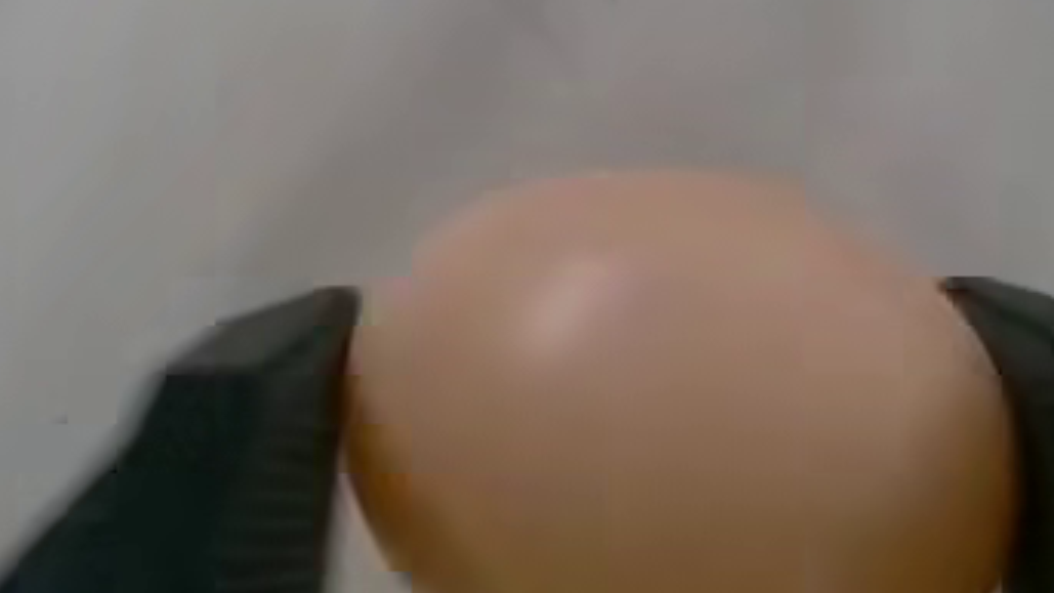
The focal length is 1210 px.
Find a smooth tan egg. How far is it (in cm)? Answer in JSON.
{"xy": [680, 443], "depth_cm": 7.7}
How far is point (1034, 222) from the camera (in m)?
0.127
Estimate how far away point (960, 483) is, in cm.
7.9
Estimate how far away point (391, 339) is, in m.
0.088
